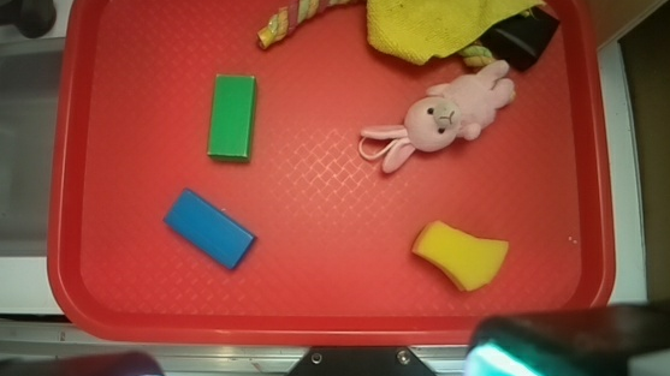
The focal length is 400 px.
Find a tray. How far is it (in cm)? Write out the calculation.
Location: (322, 315)
Opposite edges: (55, 145), (605, 145)
Size in the image = 605 - 55 = 550 px
True size ≈ 40.0 cm
Distance from the camera = focal length · true size / size in the image = 400 · 40.0 / 550 = 29.1 cm
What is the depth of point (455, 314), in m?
0.285
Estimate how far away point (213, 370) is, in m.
0.280
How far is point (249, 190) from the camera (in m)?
0.287
